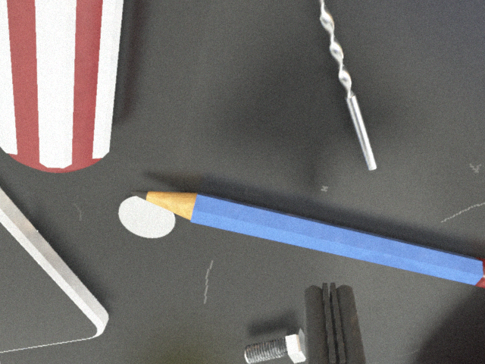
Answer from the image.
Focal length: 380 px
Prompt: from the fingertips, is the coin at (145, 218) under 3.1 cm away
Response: no

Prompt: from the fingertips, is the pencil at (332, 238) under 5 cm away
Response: yes

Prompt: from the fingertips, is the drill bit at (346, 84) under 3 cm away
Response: no

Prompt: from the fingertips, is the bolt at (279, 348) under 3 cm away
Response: no

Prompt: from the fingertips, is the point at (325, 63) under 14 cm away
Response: yes

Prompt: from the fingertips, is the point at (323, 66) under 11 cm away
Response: yes

